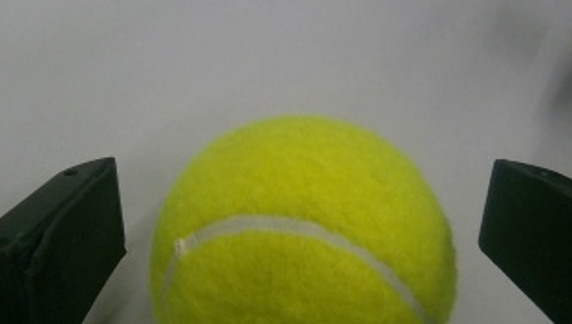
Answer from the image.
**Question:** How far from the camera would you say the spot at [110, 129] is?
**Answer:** 12.8 centimetres

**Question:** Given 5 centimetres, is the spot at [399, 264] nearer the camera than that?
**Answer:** no

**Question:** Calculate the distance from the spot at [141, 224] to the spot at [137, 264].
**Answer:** 1.2 centimetres

